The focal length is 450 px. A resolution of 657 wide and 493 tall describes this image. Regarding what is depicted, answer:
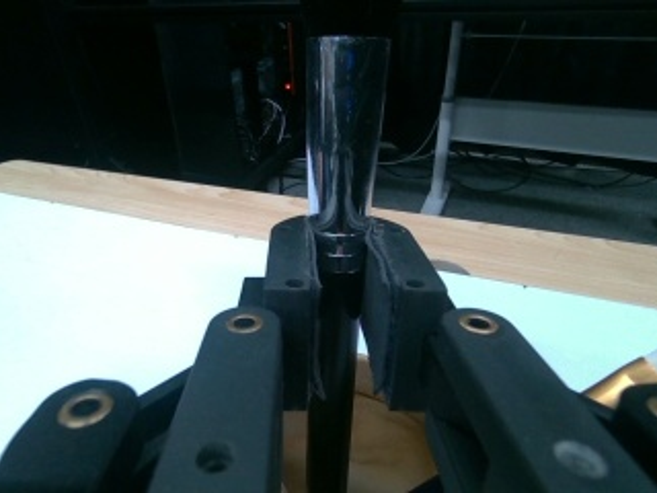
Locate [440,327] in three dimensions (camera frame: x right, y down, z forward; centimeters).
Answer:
(1.8, 1.3, 7.5)

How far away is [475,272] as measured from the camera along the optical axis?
12.21 inches

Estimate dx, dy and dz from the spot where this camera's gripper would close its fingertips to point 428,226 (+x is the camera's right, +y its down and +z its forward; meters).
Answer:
(0.077, -0.022, 0.248)

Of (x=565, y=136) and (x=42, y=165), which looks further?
(x=565, y=136)

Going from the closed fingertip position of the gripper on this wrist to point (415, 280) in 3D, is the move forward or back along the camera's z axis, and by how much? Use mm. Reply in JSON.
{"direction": "back", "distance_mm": 32}

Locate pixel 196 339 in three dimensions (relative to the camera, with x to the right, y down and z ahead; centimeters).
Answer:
(-7.7, 5.4, 25.3)

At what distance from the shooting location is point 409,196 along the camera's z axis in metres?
1.757

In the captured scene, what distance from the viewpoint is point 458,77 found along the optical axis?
4.756ft

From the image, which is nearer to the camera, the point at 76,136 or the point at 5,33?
the point at 5,33

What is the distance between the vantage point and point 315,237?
99 millimetres

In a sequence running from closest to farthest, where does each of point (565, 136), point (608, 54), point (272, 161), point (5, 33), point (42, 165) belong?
point (42, 165), point (5, 33), point (608, 54), point (565, 136), point (272, 161)

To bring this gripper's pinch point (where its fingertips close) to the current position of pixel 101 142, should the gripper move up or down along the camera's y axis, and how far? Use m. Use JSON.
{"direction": "up", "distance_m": 0.335}

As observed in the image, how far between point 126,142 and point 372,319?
148.5 centimetres

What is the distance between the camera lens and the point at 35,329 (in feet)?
0.866

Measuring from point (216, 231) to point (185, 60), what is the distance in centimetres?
107.7

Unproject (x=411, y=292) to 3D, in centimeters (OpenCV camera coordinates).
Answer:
(1.4, 0.8, 7.8)

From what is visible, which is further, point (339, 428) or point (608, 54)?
point (608, 54)

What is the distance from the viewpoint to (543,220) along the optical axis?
5.161ft

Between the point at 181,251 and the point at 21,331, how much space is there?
11.4cm

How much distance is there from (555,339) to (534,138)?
1.389 meters

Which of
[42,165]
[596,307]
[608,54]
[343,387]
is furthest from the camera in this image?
[608,54]

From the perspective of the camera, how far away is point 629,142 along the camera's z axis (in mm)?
1365

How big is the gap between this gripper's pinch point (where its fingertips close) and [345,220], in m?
0.020

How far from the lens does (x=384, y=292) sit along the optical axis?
0.274 feet

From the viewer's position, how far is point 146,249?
1.083 feet

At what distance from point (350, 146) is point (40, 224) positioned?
14.79 inches

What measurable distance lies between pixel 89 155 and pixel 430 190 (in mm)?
1237
